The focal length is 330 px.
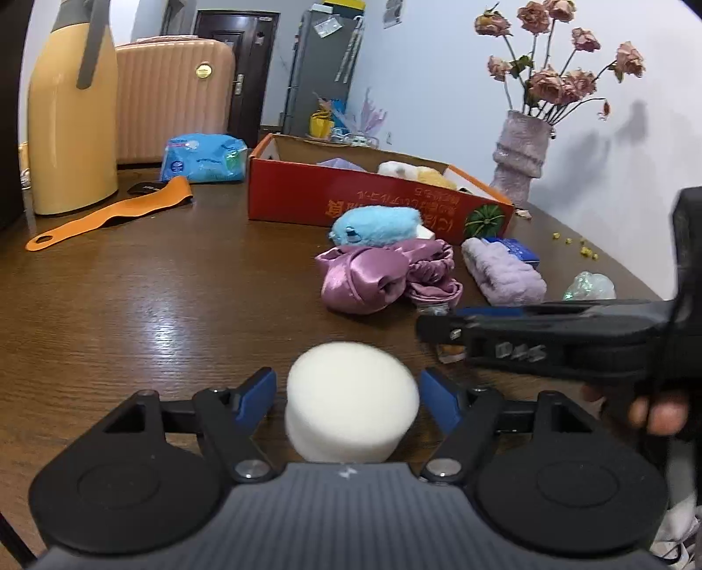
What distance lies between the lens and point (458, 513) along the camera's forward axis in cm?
4.5

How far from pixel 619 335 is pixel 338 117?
8.676 feet

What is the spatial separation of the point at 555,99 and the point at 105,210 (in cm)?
77.2

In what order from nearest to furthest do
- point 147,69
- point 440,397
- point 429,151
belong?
point 440,397 < point 147,69 < point 429,151

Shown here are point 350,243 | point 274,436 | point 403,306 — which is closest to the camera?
point 274,436

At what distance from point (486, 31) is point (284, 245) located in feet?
1.787

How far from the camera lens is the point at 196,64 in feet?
1.320

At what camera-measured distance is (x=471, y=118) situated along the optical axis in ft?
3.846

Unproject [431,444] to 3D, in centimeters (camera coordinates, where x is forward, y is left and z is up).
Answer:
(15.3, -4.2, -7.9)

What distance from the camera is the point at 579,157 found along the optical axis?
0.692 meters

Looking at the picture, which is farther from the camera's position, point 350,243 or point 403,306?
point 350,243

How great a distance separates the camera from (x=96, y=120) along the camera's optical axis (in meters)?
0.267

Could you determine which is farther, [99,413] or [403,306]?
[403,306]

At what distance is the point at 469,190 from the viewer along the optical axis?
0.482 metres

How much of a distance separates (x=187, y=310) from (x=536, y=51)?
1225mm

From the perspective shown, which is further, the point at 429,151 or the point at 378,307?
the point at 429,151

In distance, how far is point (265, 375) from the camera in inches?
5.19

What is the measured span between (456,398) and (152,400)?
0.099m

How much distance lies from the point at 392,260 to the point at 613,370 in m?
0.164

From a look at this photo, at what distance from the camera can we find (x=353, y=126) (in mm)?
2525

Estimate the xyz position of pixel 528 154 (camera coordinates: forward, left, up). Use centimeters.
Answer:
(64.3, -42.1, 32.5)

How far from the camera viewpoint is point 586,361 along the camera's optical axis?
0.323 ft

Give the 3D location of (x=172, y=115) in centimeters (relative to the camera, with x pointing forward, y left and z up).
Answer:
(44.0, 30.2, 30.2)
